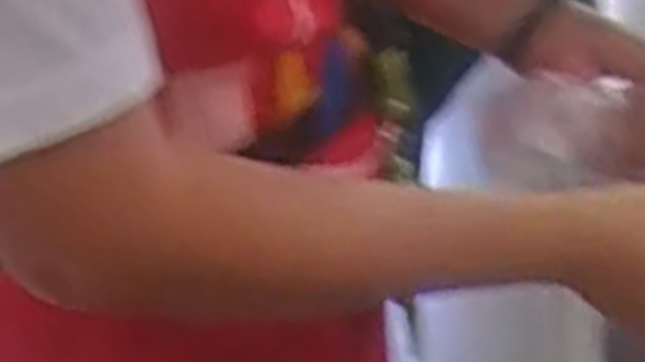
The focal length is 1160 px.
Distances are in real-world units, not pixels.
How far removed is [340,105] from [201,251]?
0.11 meters

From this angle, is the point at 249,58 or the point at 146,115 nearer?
the point at 146,115

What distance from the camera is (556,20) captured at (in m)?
0.70

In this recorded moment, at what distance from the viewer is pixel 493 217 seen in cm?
51.1

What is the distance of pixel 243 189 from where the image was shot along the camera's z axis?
0.47 meters

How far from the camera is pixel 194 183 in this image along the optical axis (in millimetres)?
466

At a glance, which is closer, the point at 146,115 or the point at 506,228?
the point at 146,115

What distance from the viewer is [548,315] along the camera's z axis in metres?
1.60

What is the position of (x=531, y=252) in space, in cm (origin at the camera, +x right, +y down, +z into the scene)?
(9.4, 3.2, 53.0)

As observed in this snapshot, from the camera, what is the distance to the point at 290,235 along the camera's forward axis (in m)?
0.49

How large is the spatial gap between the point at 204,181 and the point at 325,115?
0.10 meters

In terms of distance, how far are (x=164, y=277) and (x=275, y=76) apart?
9.8 centimetres

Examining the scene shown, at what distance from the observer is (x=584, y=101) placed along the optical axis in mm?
681

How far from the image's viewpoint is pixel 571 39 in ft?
2.31

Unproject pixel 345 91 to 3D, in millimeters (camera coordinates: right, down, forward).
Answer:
(11, -42, 546)

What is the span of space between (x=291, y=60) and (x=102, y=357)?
0.15m

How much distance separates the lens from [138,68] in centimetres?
41.2

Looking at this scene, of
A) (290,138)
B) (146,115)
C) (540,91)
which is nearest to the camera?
(146,115)

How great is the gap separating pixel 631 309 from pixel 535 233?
81mm

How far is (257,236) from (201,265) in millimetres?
26

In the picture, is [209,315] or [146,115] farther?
[209,315]

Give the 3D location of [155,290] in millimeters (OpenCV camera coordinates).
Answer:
(-69, 45, 484)

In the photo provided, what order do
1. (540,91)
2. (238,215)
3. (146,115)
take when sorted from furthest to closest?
(540,91), (238,215), (146,115)
